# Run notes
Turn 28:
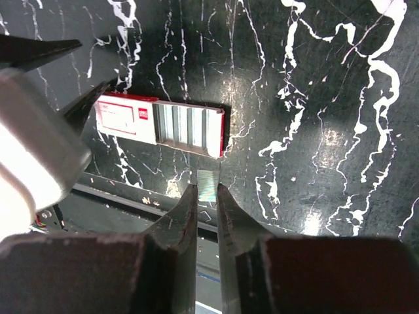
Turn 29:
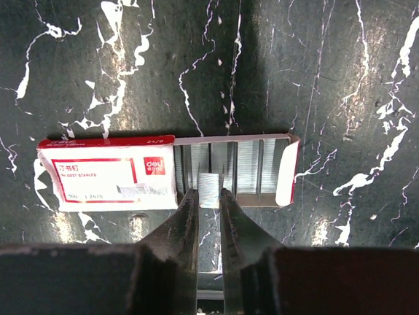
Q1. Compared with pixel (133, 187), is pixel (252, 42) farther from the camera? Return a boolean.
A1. false

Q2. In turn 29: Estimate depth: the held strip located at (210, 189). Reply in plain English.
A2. The held strip located at (210, 189) appears at a camera distance of 14.2 cm.

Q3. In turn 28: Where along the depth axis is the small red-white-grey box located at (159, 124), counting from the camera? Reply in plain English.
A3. The range from the camera to the small red-white-grey box located at (159, 124) is 21.9 cm.

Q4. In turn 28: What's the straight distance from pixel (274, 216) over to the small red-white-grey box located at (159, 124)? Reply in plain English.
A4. Taking depth into account, pixel (274, 216) and the small red-white-grey box located at (159, 124) are 12.8 cm apart.

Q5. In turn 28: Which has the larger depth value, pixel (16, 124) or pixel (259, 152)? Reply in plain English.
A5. Between pixel (16, 124) and pixel (259, 152), the object deeper in the scene is pixel (259, 152).

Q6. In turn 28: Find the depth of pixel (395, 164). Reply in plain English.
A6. The estimated depth of pixel (395, 164) from the camera is 16.6 cm.

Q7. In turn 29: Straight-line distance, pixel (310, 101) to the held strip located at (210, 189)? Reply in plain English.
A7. distance from pixel (310, 101) to the held strip located at (210, 189) is roughly 6.5 cm

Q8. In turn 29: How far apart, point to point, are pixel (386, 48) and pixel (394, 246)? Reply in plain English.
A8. The 3D distance between pixel (386, 48) and pixel (394, 246) comes to 12.6 cm.

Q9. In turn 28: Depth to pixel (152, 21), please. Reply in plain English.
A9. From the lens, pixel (152, 21) is about 18.8 cm away.

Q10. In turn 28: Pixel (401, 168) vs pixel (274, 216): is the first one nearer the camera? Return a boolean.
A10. true

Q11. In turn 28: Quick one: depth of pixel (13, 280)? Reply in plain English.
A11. Pixel (13, 280) is at a depth of 3.1 cm.

